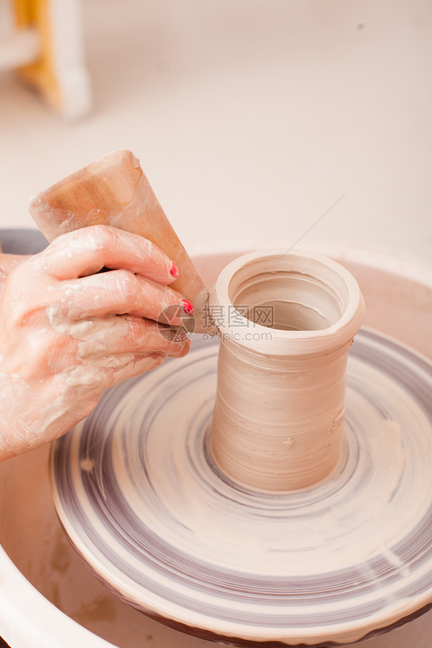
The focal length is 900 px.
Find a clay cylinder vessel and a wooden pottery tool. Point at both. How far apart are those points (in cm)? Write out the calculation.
Clay cylinder vessel: pixel (282, 368), depth: about 49.7 cm
Wooden pottery tool: pixel (120, 210), depth: about 49.3 cm
Offset across the image: about 12.5 cm
Depth offset = 49.7 - 49.3 = 0.4 cm
Straight-line distance = sqrt(offset across the image^2 + depth offset^2) = sqrt(12.5^2 + 0.4^2) = 12.5 cm
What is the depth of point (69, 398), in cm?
49.8
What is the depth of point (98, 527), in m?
0.53
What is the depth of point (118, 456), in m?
0.57
